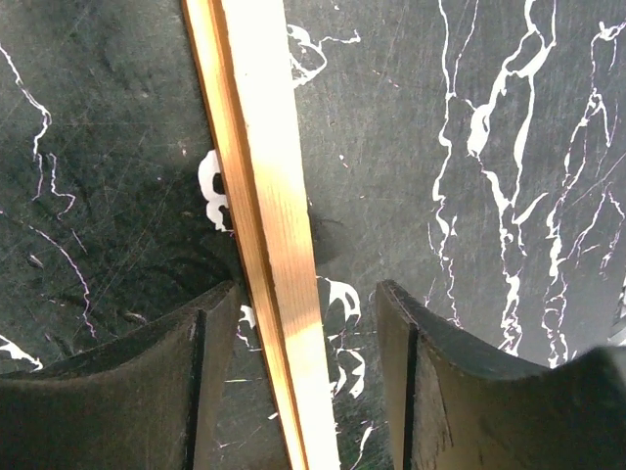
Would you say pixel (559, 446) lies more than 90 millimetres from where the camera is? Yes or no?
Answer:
No
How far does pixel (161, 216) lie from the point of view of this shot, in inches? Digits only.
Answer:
5.1
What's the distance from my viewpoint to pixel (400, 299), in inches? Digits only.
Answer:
4.7
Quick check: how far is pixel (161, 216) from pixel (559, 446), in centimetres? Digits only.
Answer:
11.6
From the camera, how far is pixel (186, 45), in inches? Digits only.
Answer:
4.4
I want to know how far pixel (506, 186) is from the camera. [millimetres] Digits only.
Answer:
195
